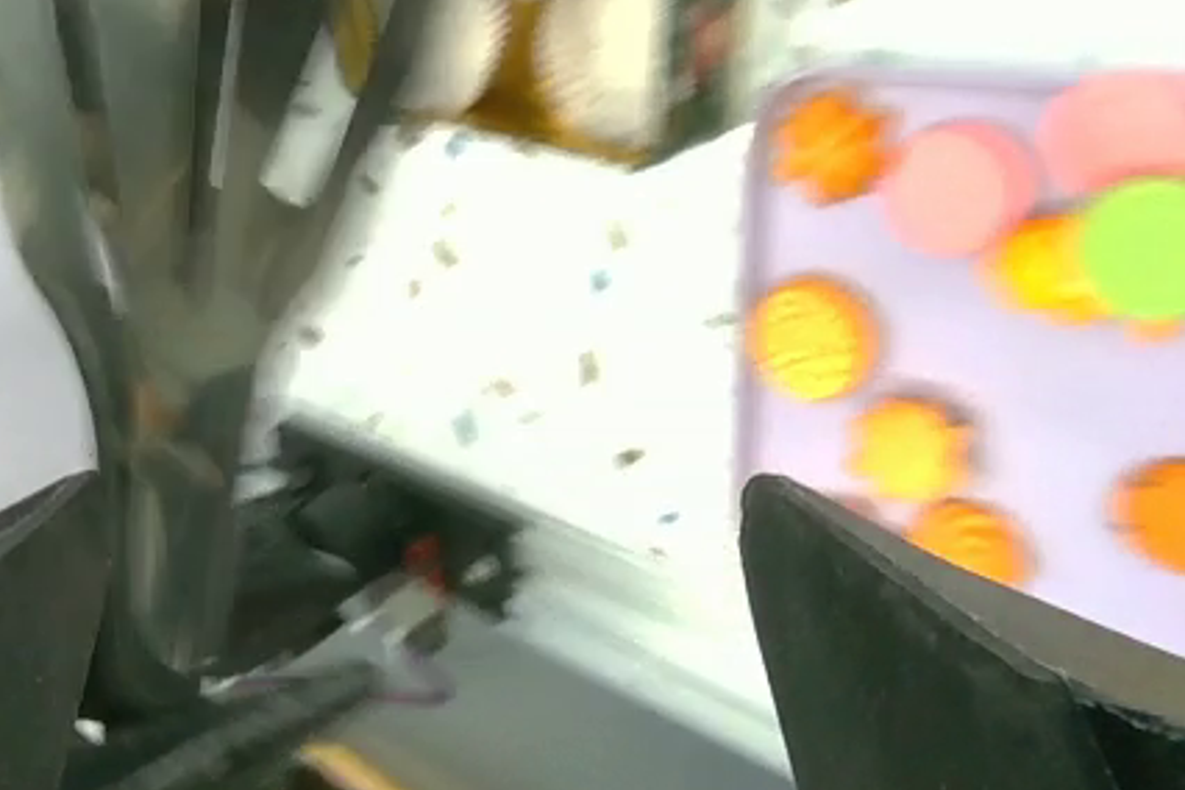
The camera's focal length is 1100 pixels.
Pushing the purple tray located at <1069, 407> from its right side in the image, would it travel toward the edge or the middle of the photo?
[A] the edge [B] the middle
B
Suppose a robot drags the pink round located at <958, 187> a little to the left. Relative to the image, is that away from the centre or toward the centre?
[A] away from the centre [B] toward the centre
B
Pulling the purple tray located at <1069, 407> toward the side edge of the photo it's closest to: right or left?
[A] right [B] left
A
